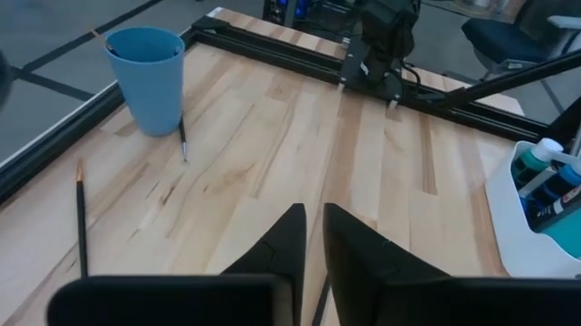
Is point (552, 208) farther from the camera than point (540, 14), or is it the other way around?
point (540, 14)

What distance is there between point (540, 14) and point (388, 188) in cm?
229.0

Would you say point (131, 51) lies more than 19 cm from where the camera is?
Yes.

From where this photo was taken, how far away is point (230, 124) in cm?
45.7

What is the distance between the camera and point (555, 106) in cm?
252.1

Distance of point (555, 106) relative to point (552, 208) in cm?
297.5

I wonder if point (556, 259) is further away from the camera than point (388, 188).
No.

